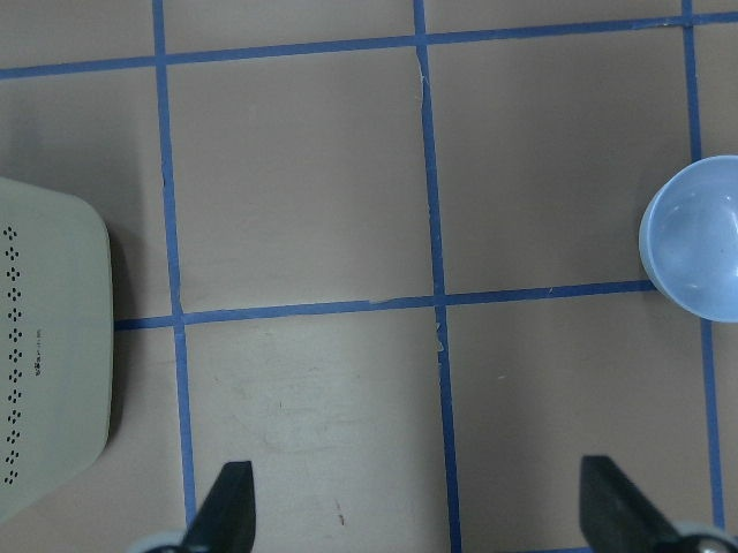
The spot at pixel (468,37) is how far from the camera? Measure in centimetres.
approximately 49 cm
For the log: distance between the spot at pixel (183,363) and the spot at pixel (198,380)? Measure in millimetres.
approximately 21 mm
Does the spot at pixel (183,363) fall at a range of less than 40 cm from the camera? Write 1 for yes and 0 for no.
0
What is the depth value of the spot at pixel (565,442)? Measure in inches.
approximately 19 in
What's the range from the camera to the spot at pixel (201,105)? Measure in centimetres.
approximately 49 cm
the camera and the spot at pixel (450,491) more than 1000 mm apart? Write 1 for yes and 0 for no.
0
